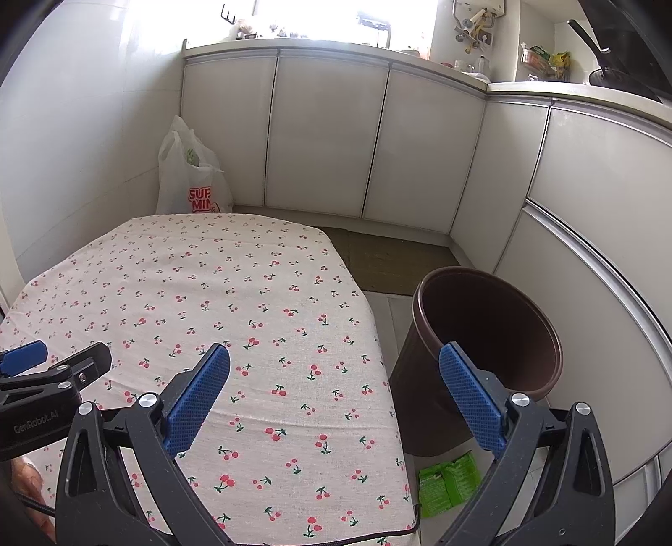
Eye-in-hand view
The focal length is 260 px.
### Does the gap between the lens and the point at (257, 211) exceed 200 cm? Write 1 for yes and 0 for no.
0

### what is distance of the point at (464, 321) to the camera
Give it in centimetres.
45.8 cm

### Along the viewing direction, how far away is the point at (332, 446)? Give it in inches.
7.4 in

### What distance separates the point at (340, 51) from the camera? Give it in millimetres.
672 mm

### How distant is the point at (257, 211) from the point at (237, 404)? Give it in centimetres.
96.7 cm

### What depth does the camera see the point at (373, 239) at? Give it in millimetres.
1106 mm

